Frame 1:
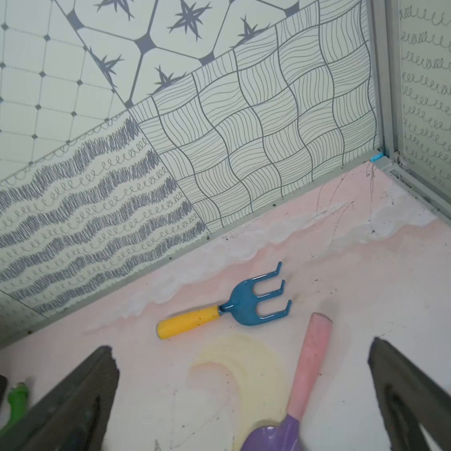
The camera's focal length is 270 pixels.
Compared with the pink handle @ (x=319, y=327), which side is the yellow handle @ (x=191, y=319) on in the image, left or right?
Left

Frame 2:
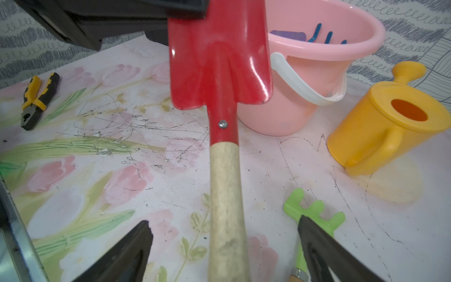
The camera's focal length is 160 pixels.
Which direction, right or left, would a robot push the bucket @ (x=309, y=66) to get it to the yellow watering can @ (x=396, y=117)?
Right

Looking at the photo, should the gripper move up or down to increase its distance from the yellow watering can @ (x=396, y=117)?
Down

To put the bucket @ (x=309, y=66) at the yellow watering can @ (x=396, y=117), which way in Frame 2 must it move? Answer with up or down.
Down

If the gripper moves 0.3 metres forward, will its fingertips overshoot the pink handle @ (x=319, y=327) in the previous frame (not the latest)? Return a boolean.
True

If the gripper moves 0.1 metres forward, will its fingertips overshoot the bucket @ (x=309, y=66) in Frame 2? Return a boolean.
False

